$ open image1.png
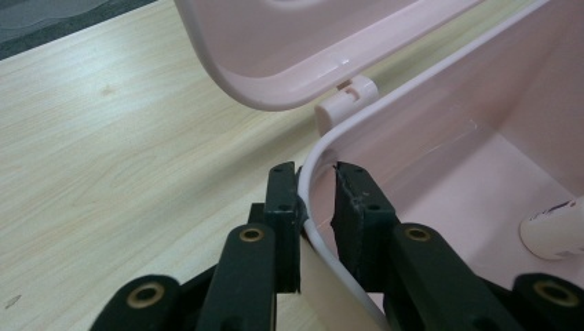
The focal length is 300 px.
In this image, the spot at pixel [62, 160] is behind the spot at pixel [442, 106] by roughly 4.0 cm.
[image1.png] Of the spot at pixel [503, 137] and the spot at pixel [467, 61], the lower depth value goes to the spot at pixel [467, 61].
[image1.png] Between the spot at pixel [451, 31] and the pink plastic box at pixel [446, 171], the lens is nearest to the pink plastic box at pixel [446, 171].
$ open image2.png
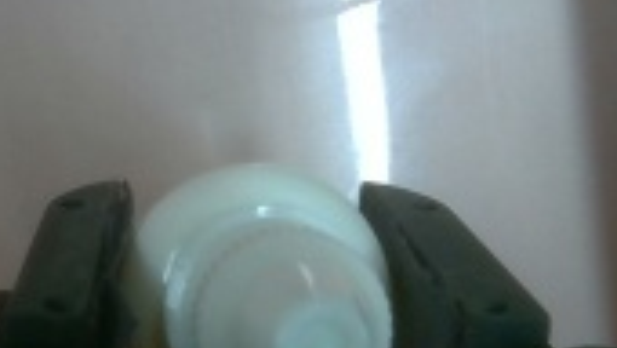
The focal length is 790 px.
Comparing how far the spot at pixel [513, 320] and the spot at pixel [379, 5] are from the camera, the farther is the spot at pixel [379, 5].
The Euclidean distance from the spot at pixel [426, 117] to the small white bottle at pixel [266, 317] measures 9.3 cm.
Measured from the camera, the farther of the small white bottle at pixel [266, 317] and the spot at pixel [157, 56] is the spot at pixel [157, 56].
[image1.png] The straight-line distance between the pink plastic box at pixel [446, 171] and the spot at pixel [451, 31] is 17.6 cm.
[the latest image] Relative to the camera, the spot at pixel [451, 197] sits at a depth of 16.1 cm.
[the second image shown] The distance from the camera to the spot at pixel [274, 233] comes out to 7.7 cm.
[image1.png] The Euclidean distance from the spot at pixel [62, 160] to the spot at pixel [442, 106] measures 26.4 cm.
